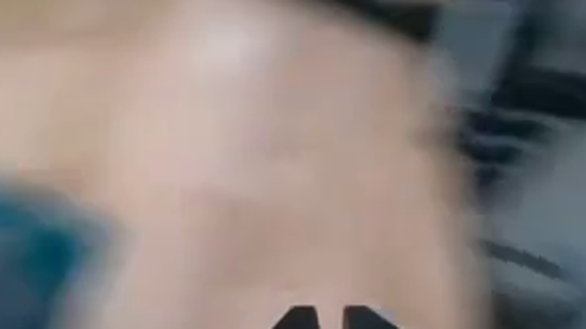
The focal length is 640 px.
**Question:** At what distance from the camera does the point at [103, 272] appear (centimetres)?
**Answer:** 39.1

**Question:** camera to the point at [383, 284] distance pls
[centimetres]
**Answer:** 48.4

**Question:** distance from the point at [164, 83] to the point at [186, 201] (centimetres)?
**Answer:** 13.0

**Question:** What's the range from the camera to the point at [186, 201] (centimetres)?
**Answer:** 46.0

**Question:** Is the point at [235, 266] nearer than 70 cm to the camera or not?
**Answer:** yep

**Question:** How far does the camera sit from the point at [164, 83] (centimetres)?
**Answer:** 54.4

